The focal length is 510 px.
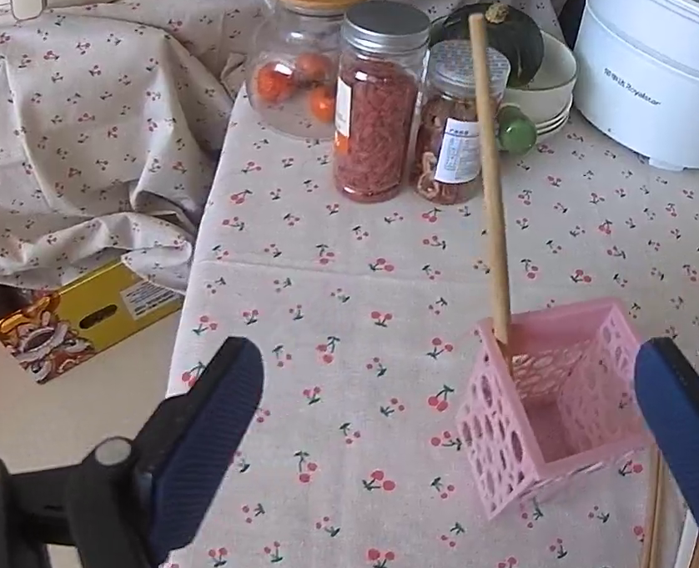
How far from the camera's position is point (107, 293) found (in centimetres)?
59.2

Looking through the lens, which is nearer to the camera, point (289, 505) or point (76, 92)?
point (289, 505)

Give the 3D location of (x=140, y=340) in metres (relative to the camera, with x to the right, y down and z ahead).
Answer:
(-0.291, 0.085, 0.669)

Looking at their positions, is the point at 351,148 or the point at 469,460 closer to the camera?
the point at 469,460

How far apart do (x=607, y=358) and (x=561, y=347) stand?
0.03 metres

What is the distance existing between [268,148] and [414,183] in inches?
5.18

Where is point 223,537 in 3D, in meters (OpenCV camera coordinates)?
(-0.072, 0.136, 0.246)

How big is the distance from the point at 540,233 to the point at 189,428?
35.3 cm

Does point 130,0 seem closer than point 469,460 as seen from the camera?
No

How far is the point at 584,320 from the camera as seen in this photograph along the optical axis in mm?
227

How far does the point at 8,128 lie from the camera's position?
41.9cm

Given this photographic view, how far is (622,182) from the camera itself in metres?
0.43

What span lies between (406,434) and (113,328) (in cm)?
49.3

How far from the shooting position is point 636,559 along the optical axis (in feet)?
0.75

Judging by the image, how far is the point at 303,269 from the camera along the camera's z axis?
356 mm

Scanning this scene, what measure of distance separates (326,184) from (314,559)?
0.918 feet

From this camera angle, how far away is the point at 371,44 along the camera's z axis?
28.9cm

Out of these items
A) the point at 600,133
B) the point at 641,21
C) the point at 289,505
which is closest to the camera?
the point at 289,505

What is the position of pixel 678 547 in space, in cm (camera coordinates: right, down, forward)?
(18.1, 16.7, 22.9)

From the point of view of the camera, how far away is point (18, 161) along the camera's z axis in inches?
17.40

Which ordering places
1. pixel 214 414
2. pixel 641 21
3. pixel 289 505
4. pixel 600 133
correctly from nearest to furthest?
1. pixel 214 414
2. pixel 289 505
3. pixel 641 21
4. pixel 600 133

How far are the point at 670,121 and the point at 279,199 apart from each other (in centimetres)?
36.1

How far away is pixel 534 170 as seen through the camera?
1.411ft
